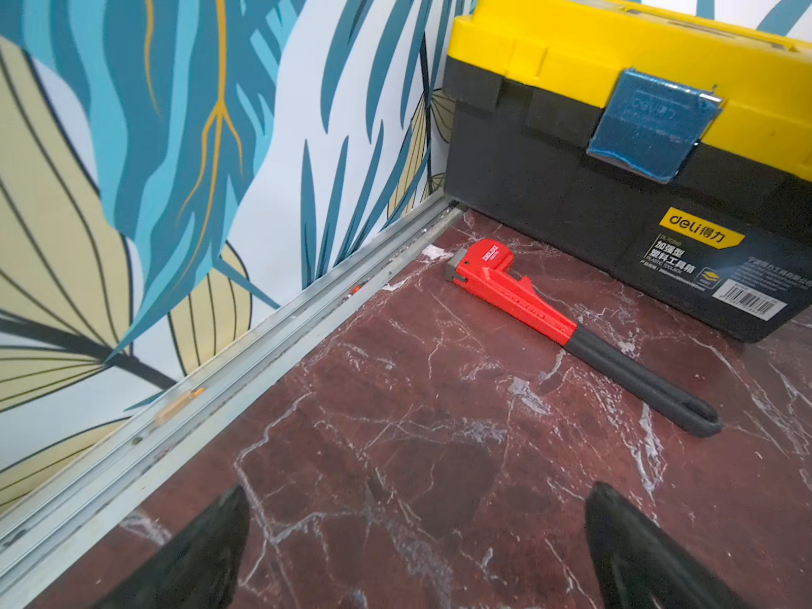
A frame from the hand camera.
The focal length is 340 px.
The lateral correction needed for the barcode sticker is to the right.
The lateral correction needed for the yellow label at pixel (679, 221) is to the right.
The lateral correction needed for the toolbox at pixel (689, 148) is to the right.
In the wrist camera image, the vertical offset of the toolbox from the gripper's pointing line is seven centimetres up.
For the jaws to point directly at the yellow label at pixel (679, 221), the camera frame direction is up.
